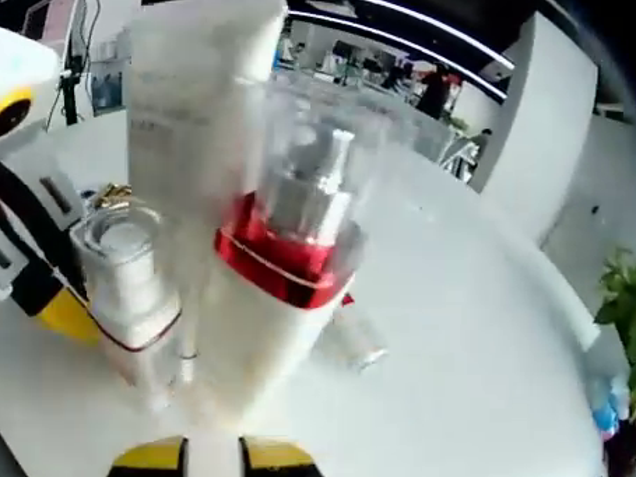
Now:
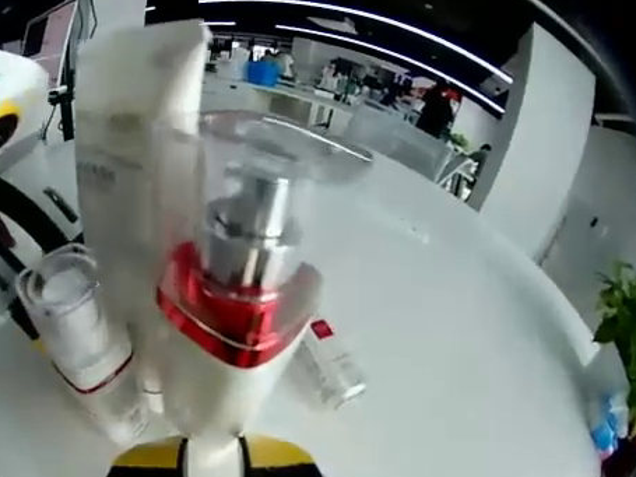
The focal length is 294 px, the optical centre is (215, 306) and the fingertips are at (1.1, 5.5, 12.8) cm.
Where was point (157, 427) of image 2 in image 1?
[184, 398]
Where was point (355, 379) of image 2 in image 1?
[377, 345]
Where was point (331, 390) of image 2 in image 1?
[355, 355]
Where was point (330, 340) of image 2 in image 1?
[353, 307]
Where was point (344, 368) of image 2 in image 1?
[366, 334]
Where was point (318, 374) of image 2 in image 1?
[341, 339]
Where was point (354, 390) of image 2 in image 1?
[376, 355]
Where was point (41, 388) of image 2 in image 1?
[65, 362]
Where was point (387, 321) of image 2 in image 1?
[401, 294]
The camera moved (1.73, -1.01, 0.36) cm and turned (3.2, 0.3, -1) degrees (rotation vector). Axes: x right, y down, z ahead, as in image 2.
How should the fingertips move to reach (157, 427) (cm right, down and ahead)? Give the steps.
Same point in image 1: (184, 398)
Lens distortion: too large to triangulate
Depth by eye ≈ 16.7 cm
Right of the camera ≈ -3.6 cm
Down from the camera ≈ 7.4 cm
From the fingertips = (right, down, depth) − fingertips = (-3.6, 7.4, 16.7) − (1.1, 5.5, 12.8) = (-4.7, 1.9, 3.9) cm
Would closing now pinch that exact spot? no
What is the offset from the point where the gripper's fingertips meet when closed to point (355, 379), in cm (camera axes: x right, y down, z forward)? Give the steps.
Same point in image 1: (377, 345)
Lens distortion: too large to triangulate
Depth by eye ≈ 17.1 cm
Right of the camera ≈ 9.1 cm
Down from the camera ≈ 4.8 cm
From the fingertips = (right, down, depth) − fingertips = (9.1, 4.8, 17.1) − (1.1, 5.5, 12.8) = (8.0, -0.7, 4.3) cm
Would closing now pinch that exact spot? no
